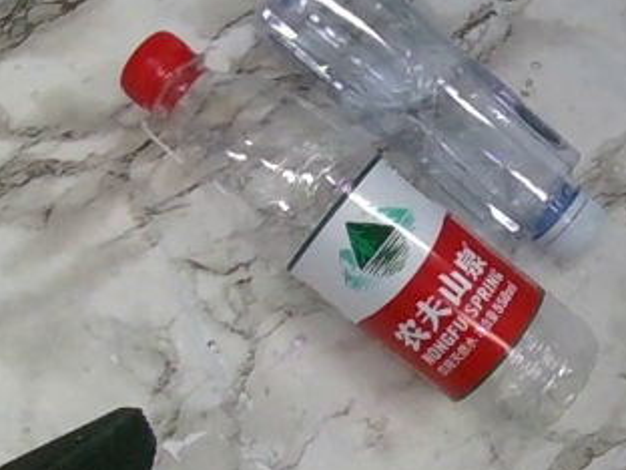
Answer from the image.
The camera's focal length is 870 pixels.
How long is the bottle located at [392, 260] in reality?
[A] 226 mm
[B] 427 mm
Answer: [A]
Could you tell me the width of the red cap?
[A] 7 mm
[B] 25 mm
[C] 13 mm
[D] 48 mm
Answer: [B]
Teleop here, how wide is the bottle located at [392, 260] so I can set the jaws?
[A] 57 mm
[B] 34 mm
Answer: [A]
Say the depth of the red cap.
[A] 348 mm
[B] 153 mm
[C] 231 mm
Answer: [A]
